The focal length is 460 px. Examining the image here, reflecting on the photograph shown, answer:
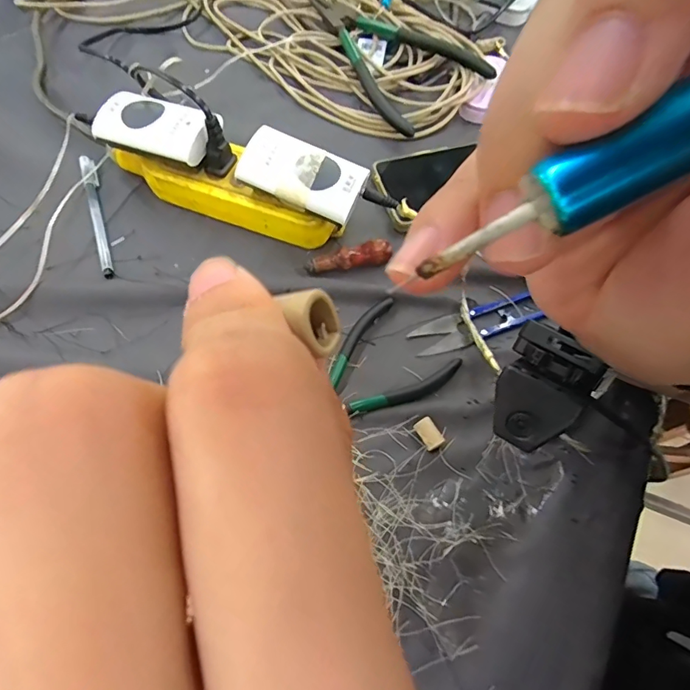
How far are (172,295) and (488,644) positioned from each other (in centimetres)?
31.2

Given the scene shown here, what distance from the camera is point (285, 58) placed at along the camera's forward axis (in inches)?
19.08

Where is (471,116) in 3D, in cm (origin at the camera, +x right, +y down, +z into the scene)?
(12.2, -22.3, 46.2)

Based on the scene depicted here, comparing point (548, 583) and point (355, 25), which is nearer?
point (548, 583)

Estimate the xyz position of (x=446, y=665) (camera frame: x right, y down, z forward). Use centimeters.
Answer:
(5.6, 17.7, 25.5)

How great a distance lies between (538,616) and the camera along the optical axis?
270 millimetres

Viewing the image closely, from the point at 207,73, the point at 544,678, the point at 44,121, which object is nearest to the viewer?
the point at 544,678

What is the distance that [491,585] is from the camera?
0.902 ft

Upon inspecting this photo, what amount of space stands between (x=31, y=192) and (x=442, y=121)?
1.265 feet

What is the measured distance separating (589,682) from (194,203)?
0.426m

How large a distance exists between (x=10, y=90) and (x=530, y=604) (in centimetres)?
61.6

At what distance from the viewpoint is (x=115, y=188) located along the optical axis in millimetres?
408

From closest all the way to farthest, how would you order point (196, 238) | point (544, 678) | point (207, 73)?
1. point (544, 678)
2. point (196, 238)
3. point (207, 73)

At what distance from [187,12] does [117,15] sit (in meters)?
0.079

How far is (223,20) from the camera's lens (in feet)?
1.668

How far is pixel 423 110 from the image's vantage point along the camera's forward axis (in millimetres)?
447

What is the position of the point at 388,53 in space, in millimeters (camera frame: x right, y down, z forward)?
(44, -307, 496)

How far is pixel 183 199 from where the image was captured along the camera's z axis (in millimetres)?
389

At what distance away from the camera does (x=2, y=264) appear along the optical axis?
35.7 centimetres

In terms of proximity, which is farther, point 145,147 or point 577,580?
point 145,147

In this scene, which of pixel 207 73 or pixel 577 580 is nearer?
pixel 577 580

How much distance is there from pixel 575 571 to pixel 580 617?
0.082 ft

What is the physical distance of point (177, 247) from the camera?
0.382 m
